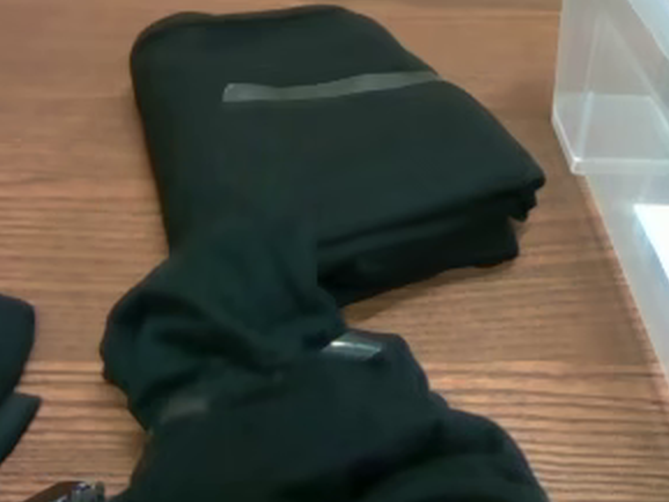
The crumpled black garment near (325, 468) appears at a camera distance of 20 centimeters.
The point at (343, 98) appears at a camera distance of 38 centimeters.
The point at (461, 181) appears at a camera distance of 32 centimeters.
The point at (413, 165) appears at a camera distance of 33 centimeters.
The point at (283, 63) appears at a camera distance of 42 centimeters.
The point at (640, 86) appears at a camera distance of 29 centimeters.
